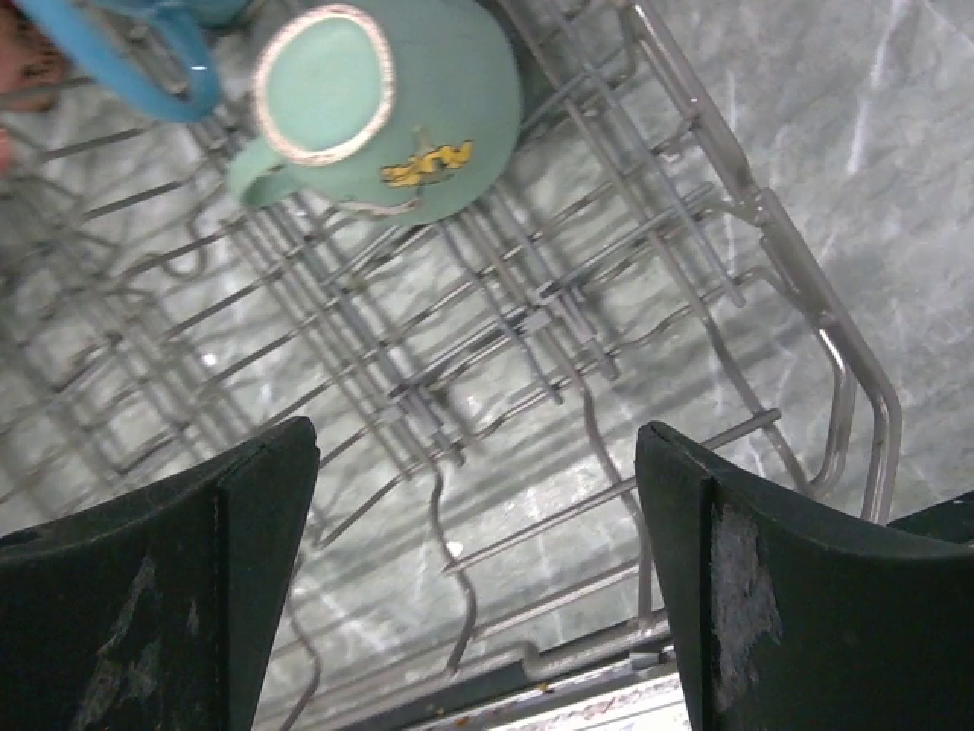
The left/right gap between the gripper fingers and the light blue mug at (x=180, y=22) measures 11.6 cm to the left.
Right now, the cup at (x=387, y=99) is 10.1 cm from the gripper tips.
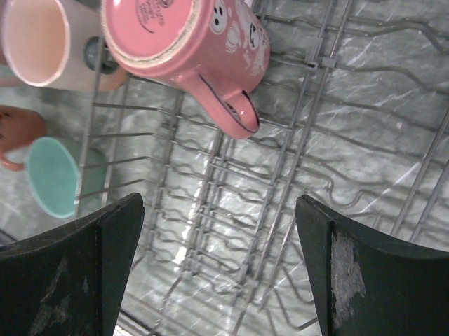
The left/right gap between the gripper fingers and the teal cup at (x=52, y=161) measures 22.0 cm to the left.
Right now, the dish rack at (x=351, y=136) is 15.8 cm from the gripper tips.
